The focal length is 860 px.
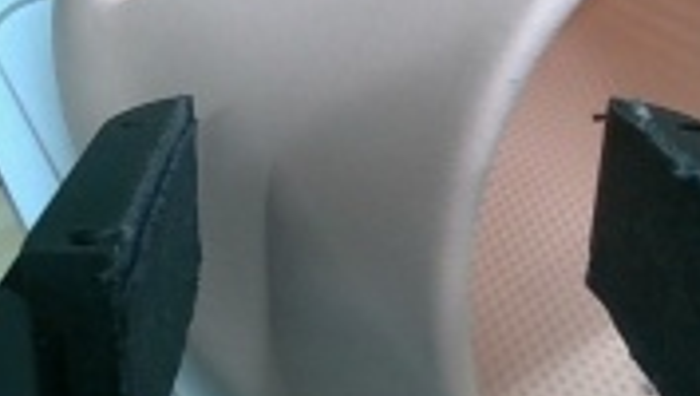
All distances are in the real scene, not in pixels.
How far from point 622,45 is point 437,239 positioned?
0.090 metres

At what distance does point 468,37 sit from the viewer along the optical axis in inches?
3.25

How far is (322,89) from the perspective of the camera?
94 millimetres

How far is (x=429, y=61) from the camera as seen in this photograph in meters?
0.085

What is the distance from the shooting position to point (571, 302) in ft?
0.443

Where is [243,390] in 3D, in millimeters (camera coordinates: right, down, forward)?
(-16, 27, 127)

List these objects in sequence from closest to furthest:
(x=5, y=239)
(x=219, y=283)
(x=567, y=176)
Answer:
(x=219, y=283) < (x=567, y=176) < (x=5, y=239)

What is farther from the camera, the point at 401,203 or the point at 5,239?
the point at 5,239

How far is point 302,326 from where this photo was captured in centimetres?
10.2

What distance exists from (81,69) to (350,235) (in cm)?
8.4

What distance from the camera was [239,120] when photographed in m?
0.105

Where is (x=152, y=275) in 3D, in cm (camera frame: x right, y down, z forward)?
(-1.8, 0.7, 7.8)

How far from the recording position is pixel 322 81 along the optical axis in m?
0.095

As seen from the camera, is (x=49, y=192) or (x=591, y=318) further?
(x=49, y=192)

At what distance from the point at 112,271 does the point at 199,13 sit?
2.26 inches

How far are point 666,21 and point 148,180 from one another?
102 millimetres

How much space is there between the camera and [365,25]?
9.3 centimetres

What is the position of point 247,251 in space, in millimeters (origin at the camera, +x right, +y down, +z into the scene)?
(-13, 6, 107)

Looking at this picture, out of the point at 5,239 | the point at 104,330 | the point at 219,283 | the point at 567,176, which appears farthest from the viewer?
the point at 5,239

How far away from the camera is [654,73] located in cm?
15.0

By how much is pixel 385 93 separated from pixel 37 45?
0.124 metres

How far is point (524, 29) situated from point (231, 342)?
62 mm

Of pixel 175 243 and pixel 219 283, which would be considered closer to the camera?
pixel 175 243
